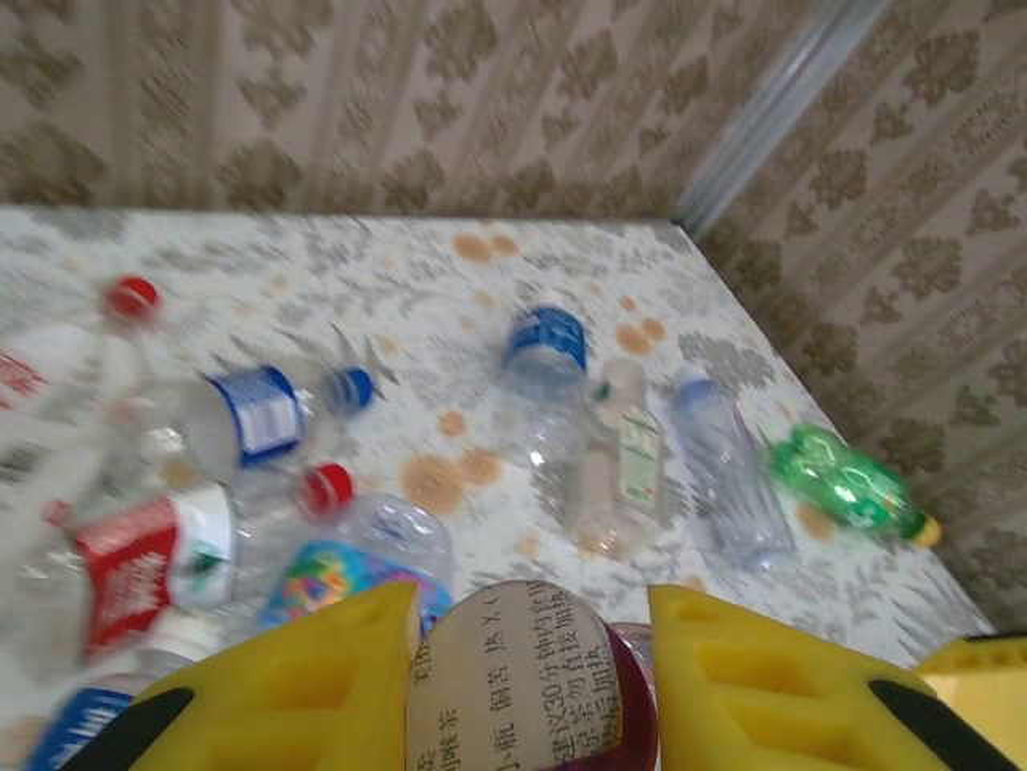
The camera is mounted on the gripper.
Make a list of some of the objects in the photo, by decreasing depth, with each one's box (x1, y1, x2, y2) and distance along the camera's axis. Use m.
green plastic bottle: [772, 424, 942, 548], 0.561 m
clear plastic bottle: [672, 366, 794, 570], 0.492 m
clear plastic bottle: [496, 291, 587, 467], 0.483 m
clear plastic bottle: [565, 360, 666, 559], 0.413 m
white plastic bottle: [0, 276, 160, 532], 0.344 m
white plastic bottle: [258, 464, 453, 633], 0.329 m
clear plastic bottle: [111, 357, 374, 487], 0.318 m
clear plastic bottle: [8, 471, 324, 681], 0.251 m

